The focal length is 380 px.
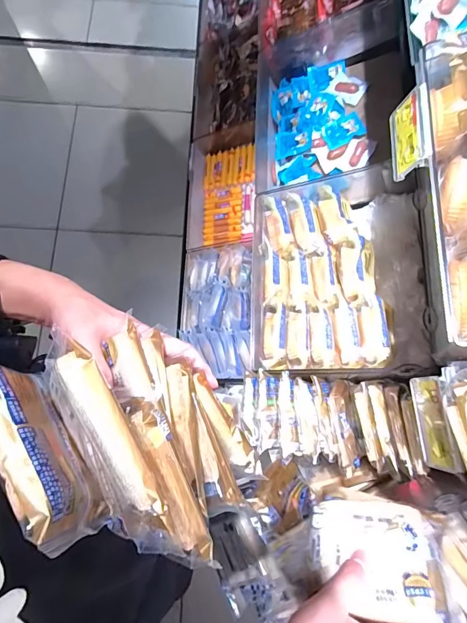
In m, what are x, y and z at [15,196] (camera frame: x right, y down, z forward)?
(-0.882, -0.466, 1.565)

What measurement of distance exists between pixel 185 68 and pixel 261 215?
4.618 feet

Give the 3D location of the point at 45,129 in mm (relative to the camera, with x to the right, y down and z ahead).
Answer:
(-767, -743, 1576)

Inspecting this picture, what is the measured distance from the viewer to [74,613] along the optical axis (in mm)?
233

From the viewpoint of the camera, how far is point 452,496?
438 mm

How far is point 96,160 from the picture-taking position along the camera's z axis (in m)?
1.594

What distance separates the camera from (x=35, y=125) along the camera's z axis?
157.8cm

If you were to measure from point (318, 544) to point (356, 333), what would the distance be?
0.903ft

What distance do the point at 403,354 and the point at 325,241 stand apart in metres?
0.207

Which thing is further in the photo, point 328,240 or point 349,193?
point 349,193

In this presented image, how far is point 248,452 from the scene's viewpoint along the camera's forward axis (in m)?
0.362

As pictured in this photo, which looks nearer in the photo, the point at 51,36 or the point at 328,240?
the point at 328,240

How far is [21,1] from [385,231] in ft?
6.612

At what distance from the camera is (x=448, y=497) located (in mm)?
438

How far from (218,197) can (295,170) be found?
0.923ft

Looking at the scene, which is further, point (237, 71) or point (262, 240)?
point (237, 71)

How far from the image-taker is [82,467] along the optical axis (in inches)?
11.11

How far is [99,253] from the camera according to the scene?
157.5 cm

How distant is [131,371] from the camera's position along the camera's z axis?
0.991 ft

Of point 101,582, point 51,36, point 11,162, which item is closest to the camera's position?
point 101,582

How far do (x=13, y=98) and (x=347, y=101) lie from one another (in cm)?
155.3

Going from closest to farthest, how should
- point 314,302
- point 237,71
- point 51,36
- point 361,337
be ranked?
point 361,337
point 314,302
point 237,71
point 51,36

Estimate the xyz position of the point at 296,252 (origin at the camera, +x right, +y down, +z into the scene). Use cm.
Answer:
(10.4, -9.6, 62.1)
